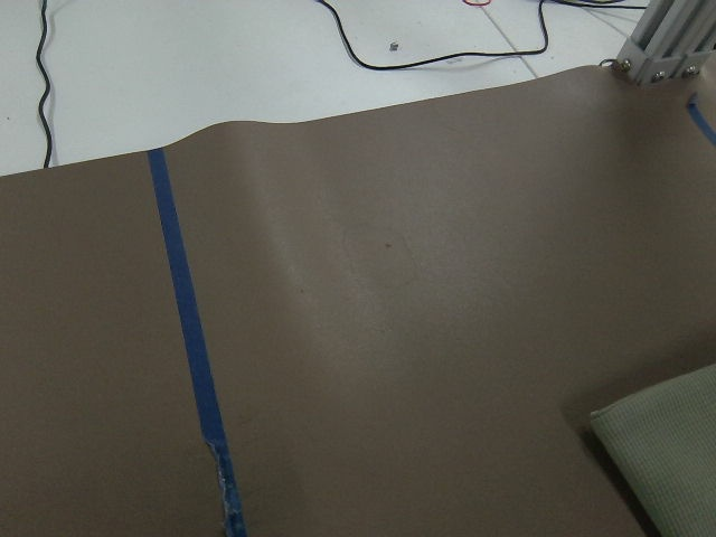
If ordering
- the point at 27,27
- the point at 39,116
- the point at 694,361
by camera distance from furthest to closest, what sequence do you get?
the point at 27,27 > the point at 39,116 > the point at 694,361

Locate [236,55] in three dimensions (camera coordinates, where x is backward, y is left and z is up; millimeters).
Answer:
(-565, 132, 235)

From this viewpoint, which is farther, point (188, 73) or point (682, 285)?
point (188, 73)

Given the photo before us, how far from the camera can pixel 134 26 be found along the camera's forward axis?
57.5 centimetres

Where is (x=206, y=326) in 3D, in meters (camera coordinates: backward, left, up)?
(-0.280, 0.082, -0.029)

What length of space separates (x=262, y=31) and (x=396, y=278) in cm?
41.8

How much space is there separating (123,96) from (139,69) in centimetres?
4.3

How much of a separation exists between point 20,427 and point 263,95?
0.392 metres

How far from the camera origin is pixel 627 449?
25.6 cm

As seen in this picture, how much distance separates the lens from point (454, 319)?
0.966 feet

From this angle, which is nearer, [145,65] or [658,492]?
[658,492]

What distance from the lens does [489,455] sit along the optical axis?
0.839 ft

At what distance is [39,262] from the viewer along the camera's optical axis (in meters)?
0.293

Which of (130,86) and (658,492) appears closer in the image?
(658,492)

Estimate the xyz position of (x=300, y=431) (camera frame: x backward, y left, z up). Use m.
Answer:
(-0.255, 0.028, -0.078)

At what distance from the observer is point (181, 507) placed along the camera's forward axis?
0.233 metres

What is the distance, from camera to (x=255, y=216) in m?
0.321

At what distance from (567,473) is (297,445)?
0.436 feet

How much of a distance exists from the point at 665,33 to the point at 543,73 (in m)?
0.228

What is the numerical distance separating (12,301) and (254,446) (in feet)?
0.509

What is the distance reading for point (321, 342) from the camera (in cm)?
28.0

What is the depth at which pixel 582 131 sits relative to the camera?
1.268 ft

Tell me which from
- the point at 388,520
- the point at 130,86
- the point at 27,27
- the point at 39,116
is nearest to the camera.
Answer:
the point at 388,520
